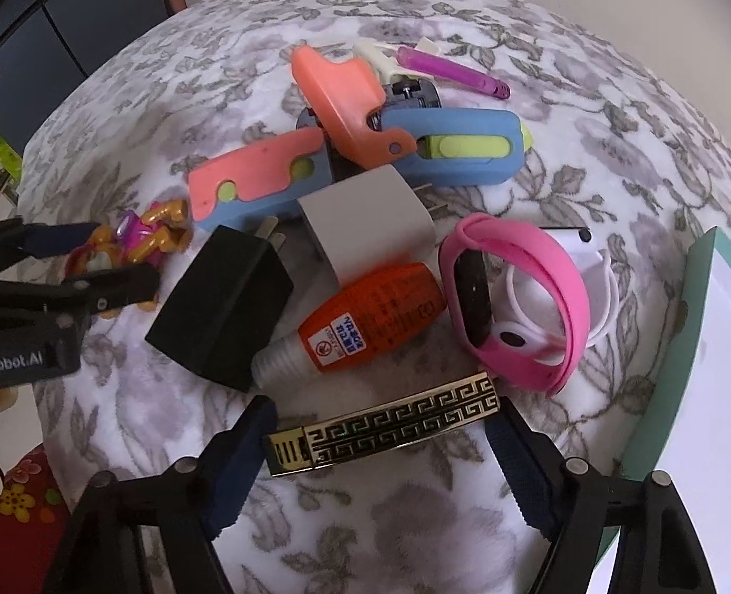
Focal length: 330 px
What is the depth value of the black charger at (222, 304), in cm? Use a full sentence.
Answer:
The black charger at (222, 304) appears at a camera distance of 8.6 cm.
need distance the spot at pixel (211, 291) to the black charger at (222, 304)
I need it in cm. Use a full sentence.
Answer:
The distance from the spot at pixel (211, 291) to the black charger at (222, 304) is 0.6 cm.
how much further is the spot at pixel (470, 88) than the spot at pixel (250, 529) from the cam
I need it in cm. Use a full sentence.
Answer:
The spot at pixel (470, 88) sits deeper in the scene than the spot at pixel (250, 529), by 7.6 cm.
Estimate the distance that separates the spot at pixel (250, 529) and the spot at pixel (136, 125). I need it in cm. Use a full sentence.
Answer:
The direct distance between the spot at pixel (250, 529) and the spot at pixel (136, 125) works out to 28.4 cm.
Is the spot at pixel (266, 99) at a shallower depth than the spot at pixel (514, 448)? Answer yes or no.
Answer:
No.
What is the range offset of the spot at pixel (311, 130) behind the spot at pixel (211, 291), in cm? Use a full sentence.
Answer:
The spot at pixel (311, 130) sits deeper in the scene than the spot at pixel (211, 291), by 2.8 cm.
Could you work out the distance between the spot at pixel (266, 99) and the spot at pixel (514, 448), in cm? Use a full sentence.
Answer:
A straight line from the spot at pixel (266, 99) to the spot at pixel (514, 448) would be 22.5 cm long.
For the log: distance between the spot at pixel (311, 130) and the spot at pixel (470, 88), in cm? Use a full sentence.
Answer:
As the crow flies, the spot at pixel (311, 130) to the spot at pixel (470, 88) is 12.2 cm.
